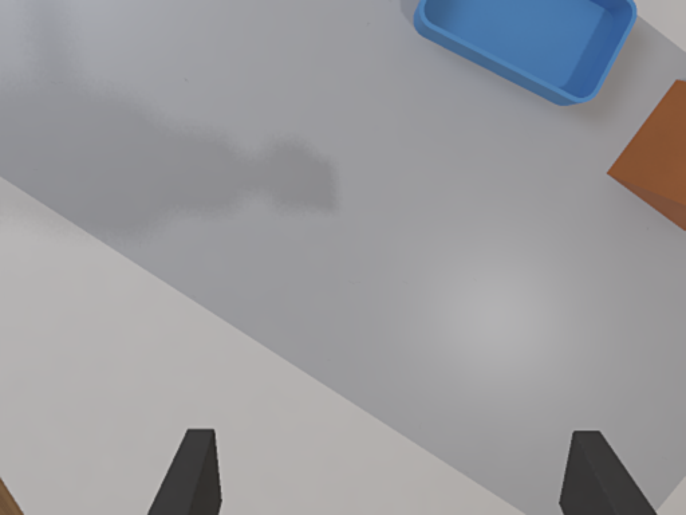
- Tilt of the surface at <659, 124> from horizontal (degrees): 60°
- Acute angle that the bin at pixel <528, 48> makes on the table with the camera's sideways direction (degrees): 25°
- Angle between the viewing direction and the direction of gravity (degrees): 10°
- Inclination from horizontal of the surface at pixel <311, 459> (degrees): 0°
